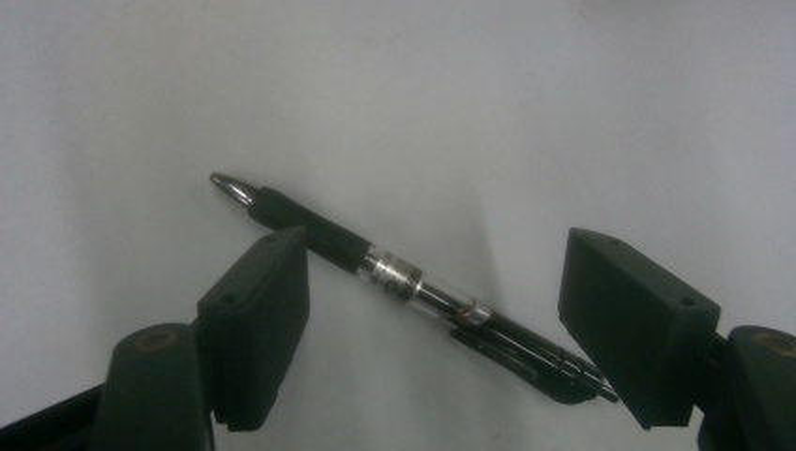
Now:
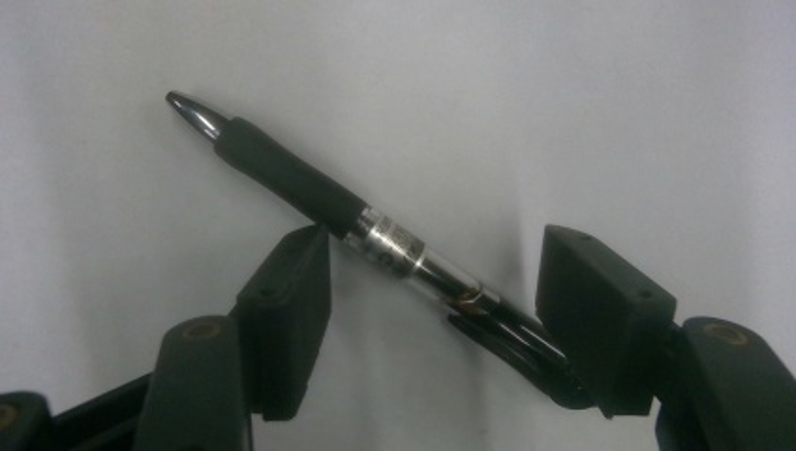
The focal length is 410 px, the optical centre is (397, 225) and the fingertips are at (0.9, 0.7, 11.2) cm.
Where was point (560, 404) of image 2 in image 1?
[561, 403]
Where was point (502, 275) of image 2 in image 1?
[491, 291]
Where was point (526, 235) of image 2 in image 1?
[508, 255]
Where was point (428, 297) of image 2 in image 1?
[430, 316]
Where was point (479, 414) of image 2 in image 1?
[478, 415]
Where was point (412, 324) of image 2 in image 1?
[418, 342]
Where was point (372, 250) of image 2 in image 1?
[379, 280]
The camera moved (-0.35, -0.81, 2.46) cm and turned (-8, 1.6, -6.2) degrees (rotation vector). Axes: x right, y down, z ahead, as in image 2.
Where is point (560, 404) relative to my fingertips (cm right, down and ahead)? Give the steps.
In image 1: (561, 403)
Lens distortion: small
With the camera's turn undone = (561, 403) rotated by (8, -1.6, 6.2) degrees = (524, 352)
Parallax in y = 352 - 404 = -52 px
Pixels from centre = 352 - 225 = 127 px
Depth = (focal length * move down - pixels from centre * move ahead) / parallax = (410 * (-0.81) - 127 * 2.46) / (-52) = (-332.1 - 312.42) / (-52) = -644.52 / (-52) = 12.4 cm
Right of the camera = (x - centre x) * depth / focal length = (560 - 397) * 12.4 / 410 = 4.9 cm
Down from the camera = (y - centre y) * depth / focal length = (404 - 225) * 12.4 / 410 = 5.4 cm
From the fingertips = (right, down, depth) - fingertips = (4.9, 5.4, 12.4) - (0.9, 0.7, 11.2) = (4.0, 4.7, 1.2) cm
Would closing now pinch that exact spot? no
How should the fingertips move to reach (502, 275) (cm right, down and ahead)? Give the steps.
In image 1: (491, 291)
Lens distortion: small
With the camera's turn undone = (491, 291) rotated by (8, -1.6, 6.2) degrees = (473, 242)
Parallax in y = 242 - 275 = -33 px
Pixels from centre = 242 - 225 = 17 px
Depth = (focal length * move down - pixels from centre * move ahead) / parallax = (410 * (-0.81) - 17 * 2.46) / (-33) = (-332.1 - 41.82) / (-33) = -373.92 / (-33) = 11.3 cm
Right of the camera = (x - centre x) * depth / focal length = (502 - 397) * 11.3 / 410 = 2.9 cm
Down from the camera = (y - centre y) * depth / focal length = (275 - 225) * 11.3 / 410 = 1.4 cm
From the fingertips = (right, down, depth) - fingertips = (2.9, 1.4, 11.3) - (0.9, 0.7, 11.2) = (2.0, 0.7, 0.1) cm
Would closing now pinch that exact spot? maybe
